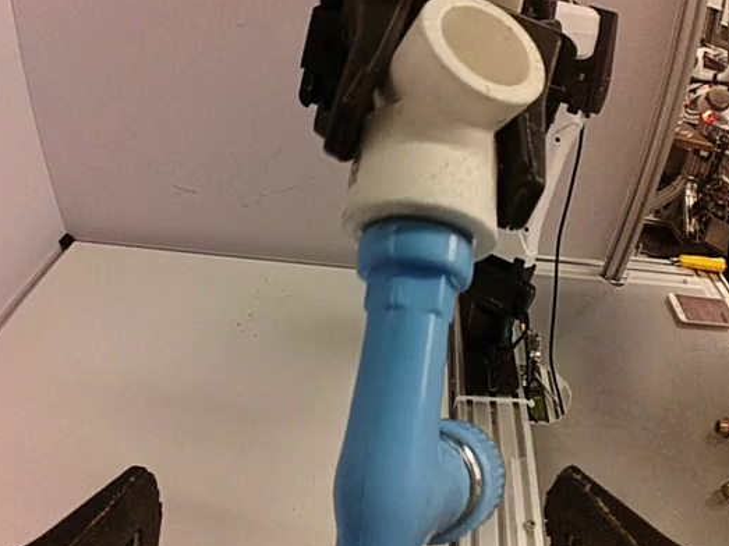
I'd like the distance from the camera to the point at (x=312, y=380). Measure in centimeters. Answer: About 59.8 cm from the camera.
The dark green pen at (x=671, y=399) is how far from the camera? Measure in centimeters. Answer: I can't tell, because I don't see any dark green pen.
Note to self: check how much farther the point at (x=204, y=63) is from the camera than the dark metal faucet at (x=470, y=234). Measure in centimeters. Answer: This image doesn't seem to have a dark metal faucet in it.
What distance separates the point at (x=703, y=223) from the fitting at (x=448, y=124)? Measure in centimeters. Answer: I'd say 274.5 cm.
